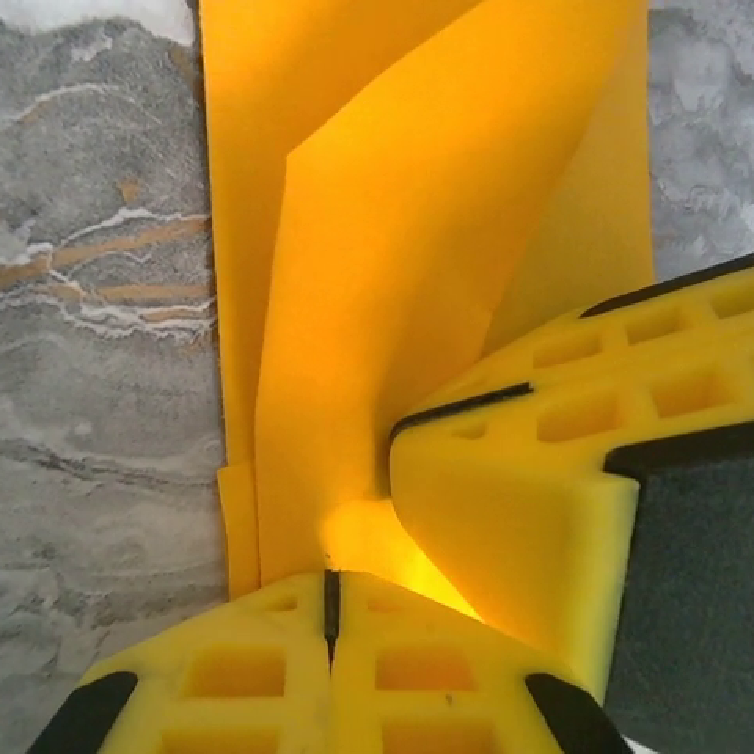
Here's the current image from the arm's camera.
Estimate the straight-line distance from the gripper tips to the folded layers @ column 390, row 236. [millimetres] 56
